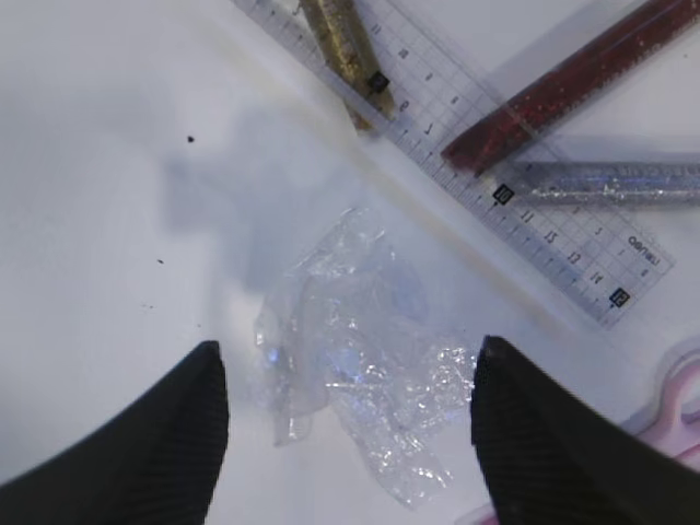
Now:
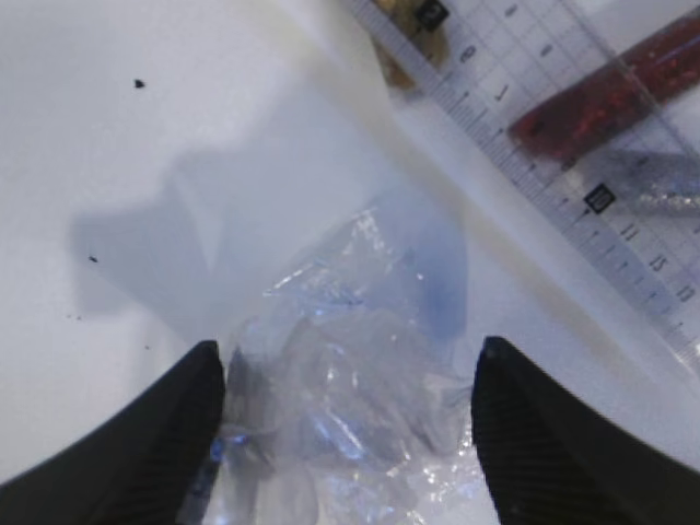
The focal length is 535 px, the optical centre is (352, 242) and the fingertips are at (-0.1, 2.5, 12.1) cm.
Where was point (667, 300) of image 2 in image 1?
[562, 263]
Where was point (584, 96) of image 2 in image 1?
[484, 128]
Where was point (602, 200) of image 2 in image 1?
[505, 195]
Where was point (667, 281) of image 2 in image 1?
[559, 249]
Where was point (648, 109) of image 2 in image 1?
[528, 133]
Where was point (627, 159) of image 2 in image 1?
[518, 167]
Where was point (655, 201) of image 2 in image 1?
[543, 194]
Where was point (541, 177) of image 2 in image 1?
[462, 182]
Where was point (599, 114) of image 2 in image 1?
[496, 138]
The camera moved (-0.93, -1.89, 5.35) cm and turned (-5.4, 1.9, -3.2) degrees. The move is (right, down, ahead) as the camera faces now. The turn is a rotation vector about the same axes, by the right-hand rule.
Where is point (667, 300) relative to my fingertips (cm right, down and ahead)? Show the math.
Same point in image 1: (562, 263)
Lens distortion: small
Without the rotation = (562, 263) rotated by (5.4, -1.9, 3.2) degrees = (542, 224)
Parallax in x = 542 - 667 = -125 px
Pixels from centre = 542 - 352 = 190 px
Depth = (focal length * move right - pixels from centre * move ahead) / parallax = (535 * (-0.93) - 190 * 5.35) / (-125) = (-497.55 - 1016.5) / (-125) = -1514.05 / (-125) = 12.1 cm
Right of the camera = (x - centre x) * depth / focal length = (667 - 352) * 12.1 / 535 = 7.1 cm
Down from the camera = (y - centre y) * depth / focal length = (300 - 242) * 12.1 / 535 = 1.3 cm
From the fingertips = (right, down, depth) - fingertips = (7.1, 1.3, 12.1) - (-0.1, 2.5, 12.1) = (7.2, -1.2, 0.0) cm
Would closing now pinch that exact spot? no
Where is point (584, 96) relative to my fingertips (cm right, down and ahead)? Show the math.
Same point in image 1: (484, 128)
Lens distortion: small
Without the rotation = (484, 128) rotated by (5.4, -1.9, 3.2) degrees = (476, 82)
Parallax in x = 476 - 584 = -108 px
Pixels from centre = 476 - 352 = 124 px
Depth = (focal length * move right - pixels from centre * move ahead) / parallax = (535 * (-0.93) - 124 * 5.35) / (-108) = (-497.55 - 663.4) / (-108) = -1160.95 / (-108) = 10.7 cm
Right of the camera = (x - centre x) * depth / focal length = (584 - 352) * 10.7 / 535 = 4.6 cm
Down from the camera = (y - centre y) * depth / focal length = (96 - 242) * 10.7 / 535 = -2.9 cm
From the fingertips = (right, down, depth) - fingertips = (4.6, -2.9, 10.7) - (-0.1, 2.5, 12.1) = (4.7, -5.4, -1.4) cm
Would closing now pinch that exact spot? no
